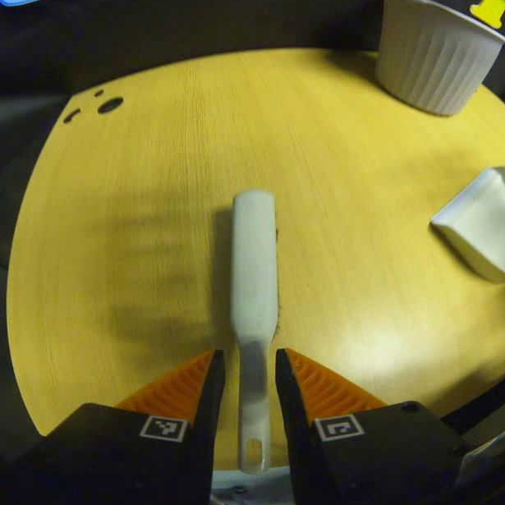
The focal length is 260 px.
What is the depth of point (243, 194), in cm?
20.2
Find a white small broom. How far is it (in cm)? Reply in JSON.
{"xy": [254, 264], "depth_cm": 17.6}
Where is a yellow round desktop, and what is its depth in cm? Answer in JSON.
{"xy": [358, 141], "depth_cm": 29.0}
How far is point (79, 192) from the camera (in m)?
0.295
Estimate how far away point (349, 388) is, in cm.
9.0
